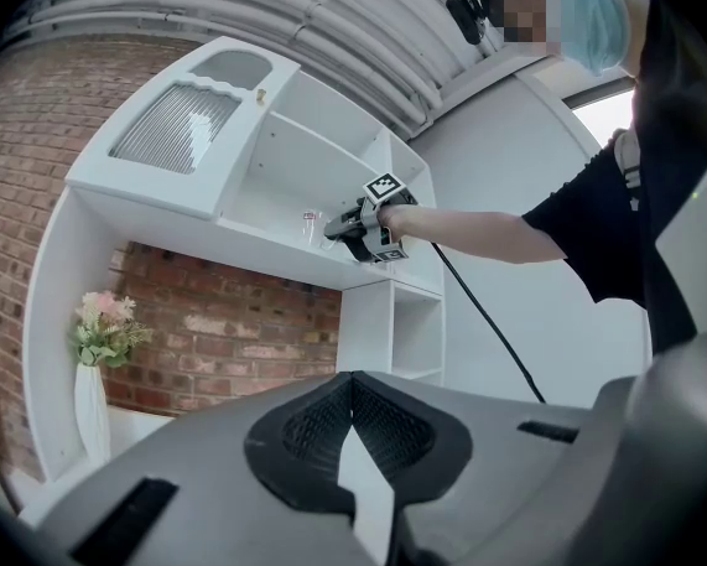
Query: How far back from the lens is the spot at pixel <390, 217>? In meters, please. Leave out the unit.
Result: 0.320
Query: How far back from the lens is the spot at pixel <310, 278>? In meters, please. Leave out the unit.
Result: 0.547
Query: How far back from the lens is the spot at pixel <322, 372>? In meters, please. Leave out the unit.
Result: 0.651
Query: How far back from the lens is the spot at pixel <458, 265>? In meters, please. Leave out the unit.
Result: 0.932
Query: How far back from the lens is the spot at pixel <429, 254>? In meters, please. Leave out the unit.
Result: 0.718
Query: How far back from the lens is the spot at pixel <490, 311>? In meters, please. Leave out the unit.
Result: 0.753
